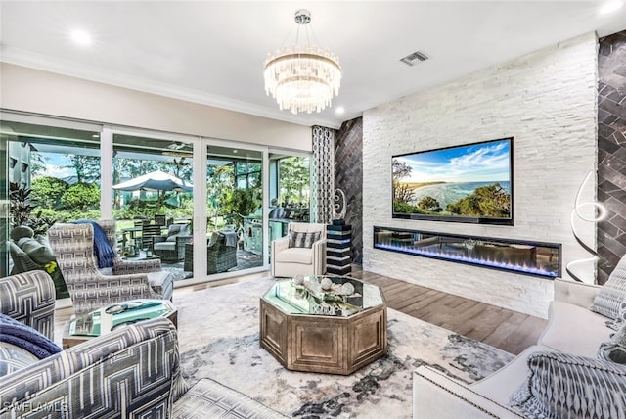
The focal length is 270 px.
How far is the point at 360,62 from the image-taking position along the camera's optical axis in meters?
3.43

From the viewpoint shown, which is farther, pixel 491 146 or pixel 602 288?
pixel 491 146

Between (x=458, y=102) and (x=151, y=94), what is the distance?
441cm

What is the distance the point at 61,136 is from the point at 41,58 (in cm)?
89

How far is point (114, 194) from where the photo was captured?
151 inches

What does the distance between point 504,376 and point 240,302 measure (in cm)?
294

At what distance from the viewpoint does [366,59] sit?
336 cm

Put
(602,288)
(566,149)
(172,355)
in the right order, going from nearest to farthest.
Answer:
1. (172,355)
2. (602,288)
3. (566,149)

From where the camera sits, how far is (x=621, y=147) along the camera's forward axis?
109 inches

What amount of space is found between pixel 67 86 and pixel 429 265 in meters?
5.50

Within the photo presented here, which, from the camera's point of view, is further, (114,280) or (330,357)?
(114,280)

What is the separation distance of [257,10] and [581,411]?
3150 millimetres

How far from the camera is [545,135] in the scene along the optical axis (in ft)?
10.3

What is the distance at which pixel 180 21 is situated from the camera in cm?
263

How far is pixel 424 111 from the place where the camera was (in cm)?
428

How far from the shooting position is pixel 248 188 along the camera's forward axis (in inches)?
199

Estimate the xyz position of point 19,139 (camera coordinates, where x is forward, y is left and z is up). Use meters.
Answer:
(3.30, 3.54, 0.84)

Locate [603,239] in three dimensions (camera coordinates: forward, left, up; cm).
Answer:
(289, -305, -31)

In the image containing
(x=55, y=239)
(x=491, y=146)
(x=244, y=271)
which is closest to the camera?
(x=55, y=239)

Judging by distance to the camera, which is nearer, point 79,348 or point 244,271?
point 79,348

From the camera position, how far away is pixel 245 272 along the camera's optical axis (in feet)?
16.3

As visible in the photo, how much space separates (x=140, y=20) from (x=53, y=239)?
7.25 ft

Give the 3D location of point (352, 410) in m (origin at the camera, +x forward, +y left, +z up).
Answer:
(1.72, -0.25, -1.26)
